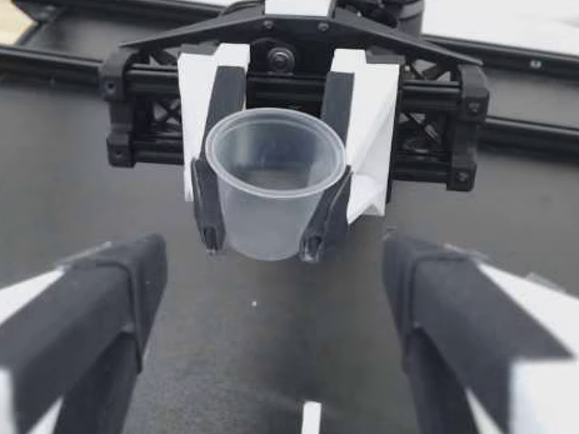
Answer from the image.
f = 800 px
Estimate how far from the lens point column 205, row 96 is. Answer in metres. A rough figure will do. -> 0.29 m
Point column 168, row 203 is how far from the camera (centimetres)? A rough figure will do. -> 59 cm
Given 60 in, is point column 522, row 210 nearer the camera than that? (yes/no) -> yes
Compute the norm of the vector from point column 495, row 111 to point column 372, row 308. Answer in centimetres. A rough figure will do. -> 33 cm
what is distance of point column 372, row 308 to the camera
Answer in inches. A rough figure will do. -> 20 in
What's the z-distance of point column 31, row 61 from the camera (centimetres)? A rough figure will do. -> 72 cm
